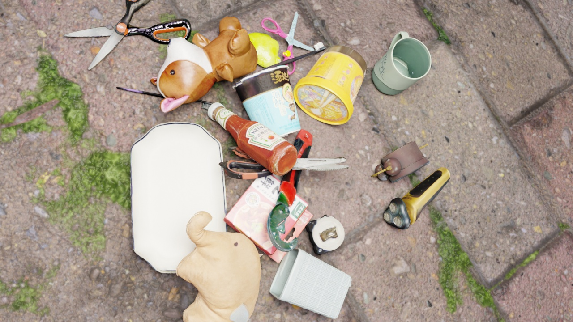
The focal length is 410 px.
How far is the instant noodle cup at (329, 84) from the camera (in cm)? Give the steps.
Edge pixels: (342, 45), (316, 120)
Physical size: about 15.2 cm
Apparent size = sqrt((342 - 316)^2 + (120 - 45)^2) = 79 px
Distance from the camera = focal length * physical size / apparent size = 410 * 15.2 / 79 = 78.9 cm
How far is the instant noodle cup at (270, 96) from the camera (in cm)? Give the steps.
Edge pixels: (261, 70), (283, 137)
Physical size: about 13.2 cm
Apparent size = sqrt((283 - 261)^2 + (137 - 70)^2) = 71 px
Distance from the camera = focal length * physical size / apparent size = 410 * 13.2 / 71 = 76.2 cm
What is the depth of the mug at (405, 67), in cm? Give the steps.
Edge pixels: (420, 41), (383, 93)
Physical size: about 12.8 cm
Apparent size = sqrt((420 - 383)^2 + (93 - 41)^2) = 64 px
Distance from the camera = focal length * physical size / apparent size = 410 * 12.8 / 64 = 82.0 cm
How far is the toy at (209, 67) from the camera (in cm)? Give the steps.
Edge pixels: (151, 82), (251, 42)
Physical size: about 19.2 cm
Apparent size = sqrt((251 - 151)^2 + (82 - 42)^2) = 108 px
Distance from the camera = focal length * physical size / apparent size = 410 * 19.2 / 108 = 72.9 cm
